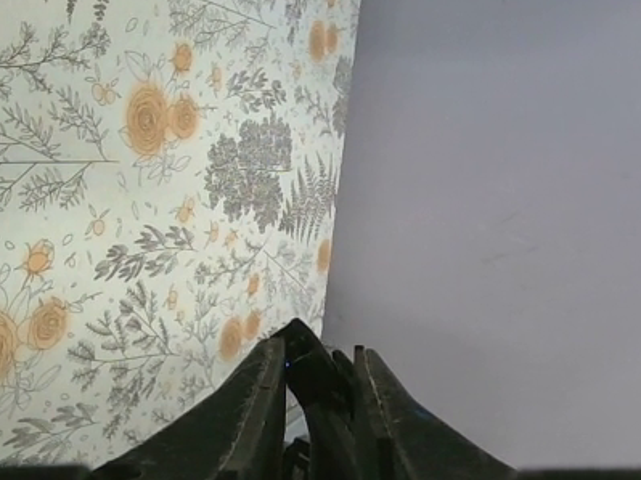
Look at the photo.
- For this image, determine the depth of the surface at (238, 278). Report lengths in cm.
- Around 55 centimeters.
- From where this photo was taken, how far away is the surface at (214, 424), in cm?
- It's roughly 9 centimeters from the lens.
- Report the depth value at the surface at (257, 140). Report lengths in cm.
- Looks like 54 centimeters.
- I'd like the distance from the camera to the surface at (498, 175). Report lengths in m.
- The camera is 0.74 meters from the surface at (498, 175).
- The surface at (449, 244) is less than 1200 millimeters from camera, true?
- Yep.
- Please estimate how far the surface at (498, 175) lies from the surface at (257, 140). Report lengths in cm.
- Just about 32 centimeters.
